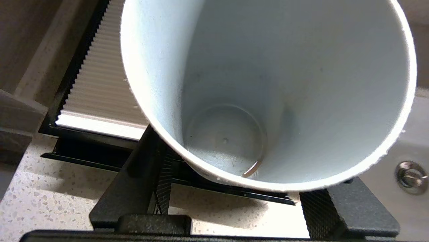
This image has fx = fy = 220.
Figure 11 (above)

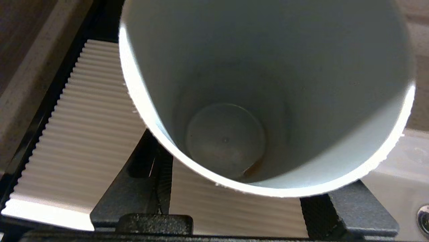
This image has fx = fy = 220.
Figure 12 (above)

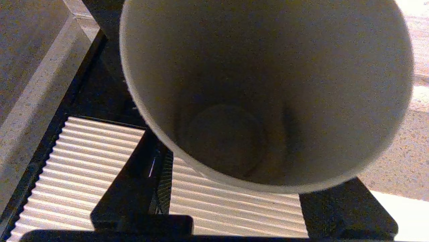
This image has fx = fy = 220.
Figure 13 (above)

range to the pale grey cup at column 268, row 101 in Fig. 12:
114mm.
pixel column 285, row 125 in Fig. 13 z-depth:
100mm.
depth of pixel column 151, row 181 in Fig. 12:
67mm.
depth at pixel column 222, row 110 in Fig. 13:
134mm.
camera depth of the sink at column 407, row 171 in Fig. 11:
364mm.
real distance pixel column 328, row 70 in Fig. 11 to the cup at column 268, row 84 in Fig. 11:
41mm.
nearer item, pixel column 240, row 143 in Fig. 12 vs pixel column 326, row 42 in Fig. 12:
Pixel column 326, row 42 in Fig. 12.
